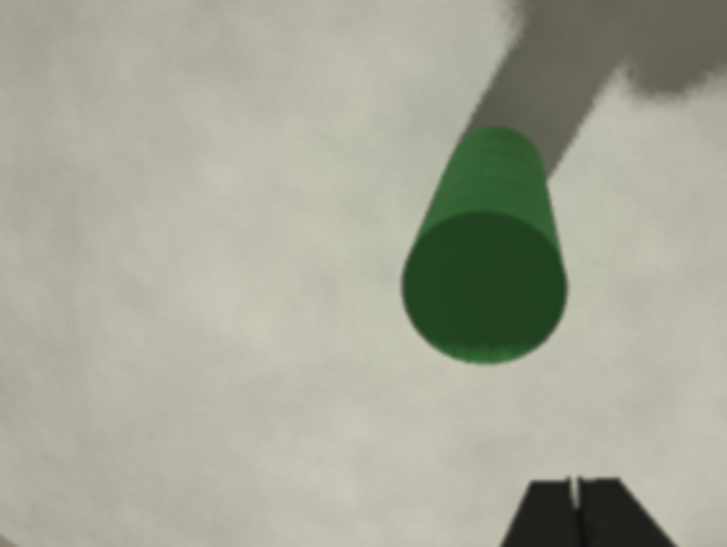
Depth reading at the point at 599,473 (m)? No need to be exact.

0.23 m

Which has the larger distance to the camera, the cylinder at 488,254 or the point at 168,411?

the point at 168,411

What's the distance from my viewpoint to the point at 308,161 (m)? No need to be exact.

0.21 m

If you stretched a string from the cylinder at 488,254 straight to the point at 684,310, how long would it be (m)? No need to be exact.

0.12 m

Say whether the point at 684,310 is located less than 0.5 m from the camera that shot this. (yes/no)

yes

